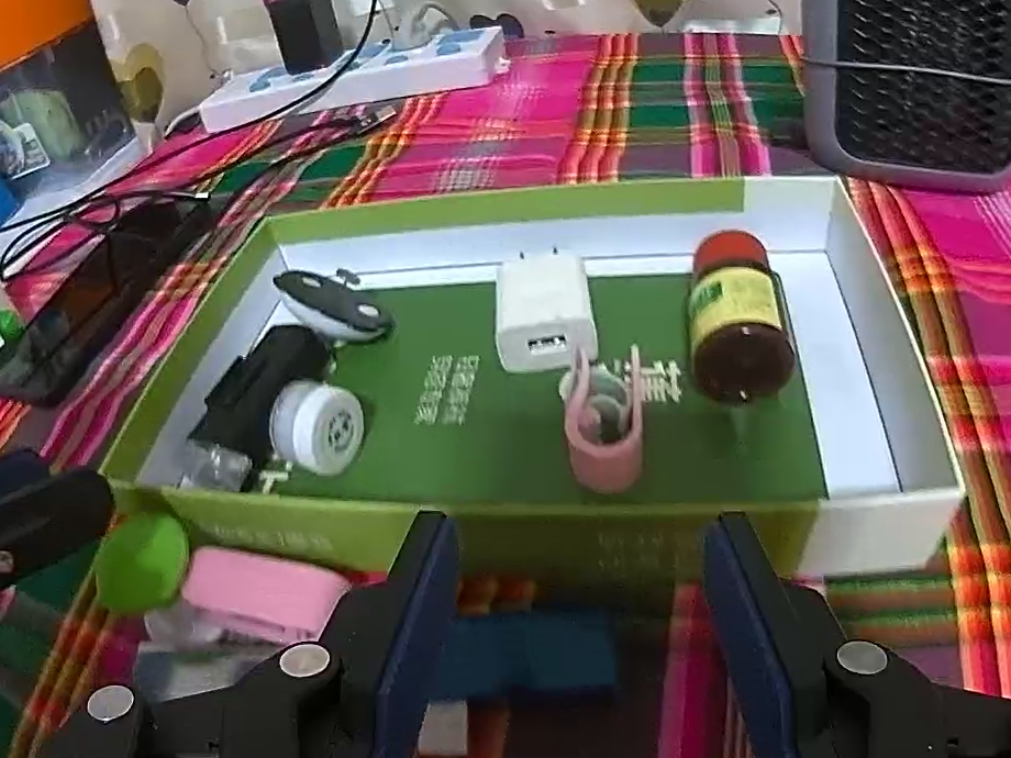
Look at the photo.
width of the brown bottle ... 2.8 centimeters
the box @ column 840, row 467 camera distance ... 18.5 centimeters
